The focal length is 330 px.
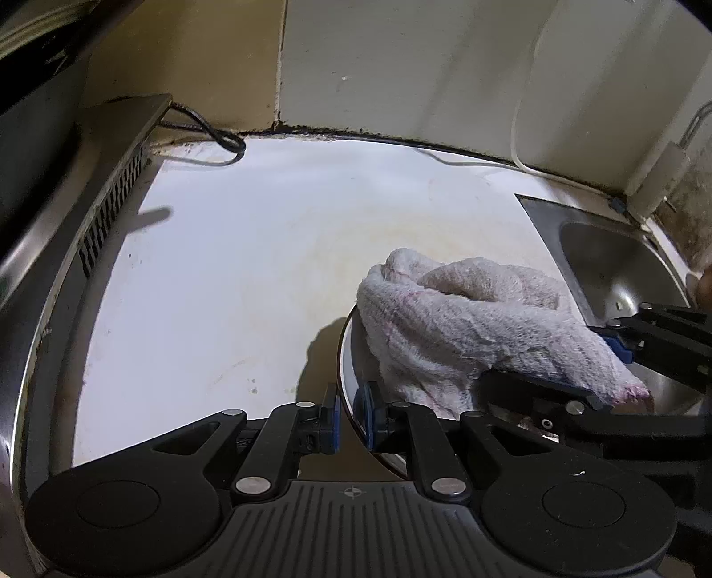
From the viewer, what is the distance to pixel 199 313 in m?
0.219

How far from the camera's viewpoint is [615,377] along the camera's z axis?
10.4cm

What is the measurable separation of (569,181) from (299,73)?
46.1cm

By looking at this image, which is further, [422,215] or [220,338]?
[422,215]

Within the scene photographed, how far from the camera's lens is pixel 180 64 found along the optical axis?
0.249 metres

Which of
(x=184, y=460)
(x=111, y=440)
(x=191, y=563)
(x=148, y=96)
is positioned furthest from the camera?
(x=148, y=96)

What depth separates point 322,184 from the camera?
318mm

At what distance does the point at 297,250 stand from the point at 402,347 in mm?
156

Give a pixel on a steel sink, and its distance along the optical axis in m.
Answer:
[618,262], 0.486 m

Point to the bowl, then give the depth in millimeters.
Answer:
(356, 356), 156 millimeters

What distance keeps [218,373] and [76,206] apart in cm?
14.4

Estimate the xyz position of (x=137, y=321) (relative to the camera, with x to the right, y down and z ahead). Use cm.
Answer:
(-15.6, 0.8, 20.6)

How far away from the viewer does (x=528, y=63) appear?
28.4 centimetres

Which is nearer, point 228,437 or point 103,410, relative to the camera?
point 228,437

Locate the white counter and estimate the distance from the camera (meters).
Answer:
(248, 248), 0.258 meters

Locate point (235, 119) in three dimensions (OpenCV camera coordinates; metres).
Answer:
(-0.137, -0.224, 0.329)

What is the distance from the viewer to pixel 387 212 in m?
0.309

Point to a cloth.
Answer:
(463, 329)

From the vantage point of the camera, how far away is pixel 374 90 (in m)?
0.326

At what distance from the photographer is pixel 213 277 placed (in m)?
0.238

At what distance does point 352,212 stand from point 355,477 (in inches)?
8.86
